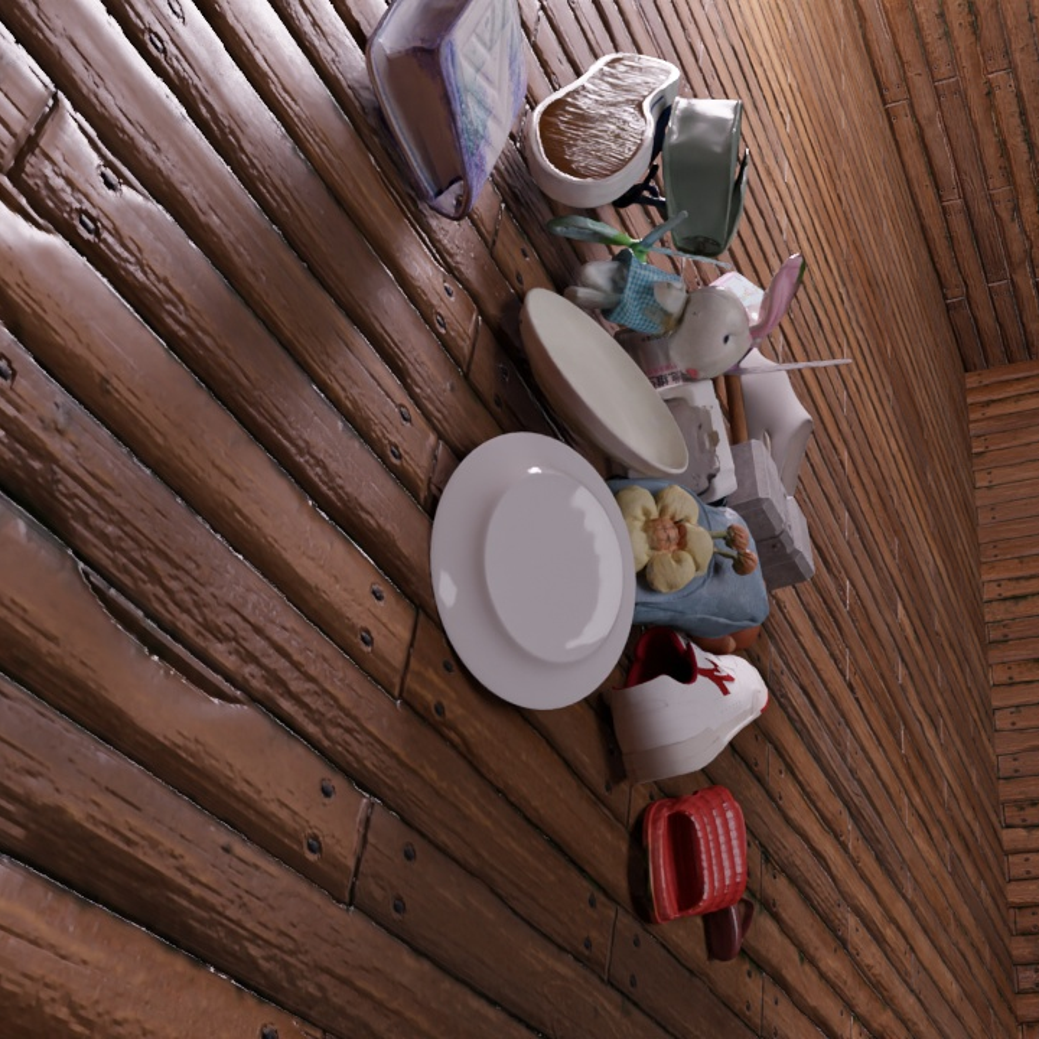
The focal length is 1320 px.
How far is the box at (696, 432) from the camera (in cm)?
113.0
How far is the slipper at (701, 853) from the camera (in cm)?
114.0
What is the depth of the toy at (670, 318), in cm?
112.5
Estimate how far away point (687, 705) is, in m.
1.08
